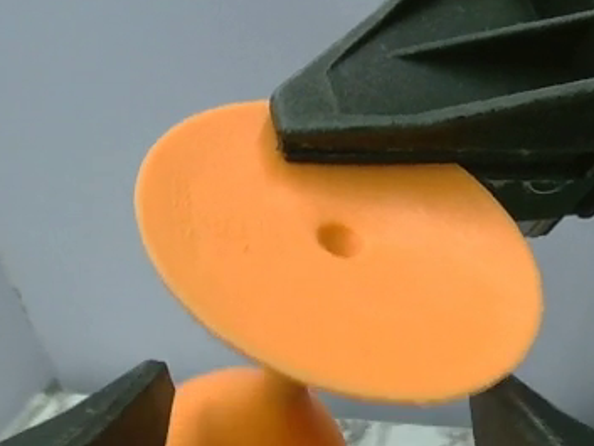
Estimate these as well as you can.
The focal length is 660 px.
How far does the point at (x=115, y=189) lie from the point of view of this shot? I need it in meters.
Roughly 0.751 meters
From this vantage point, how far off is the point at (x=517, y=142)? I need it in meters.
Roughly 0.142 meters
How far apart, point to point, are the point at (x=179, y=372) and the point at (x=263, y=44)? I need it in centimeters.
Roughly 44.6 centimeters
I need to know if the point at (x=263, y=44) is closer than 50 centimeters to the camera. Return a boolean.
False
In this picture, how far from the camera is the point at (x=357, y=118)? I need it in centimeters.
Roughly 13.2 centimeters
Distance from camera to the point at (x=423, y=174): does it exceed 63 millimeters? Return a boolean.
True
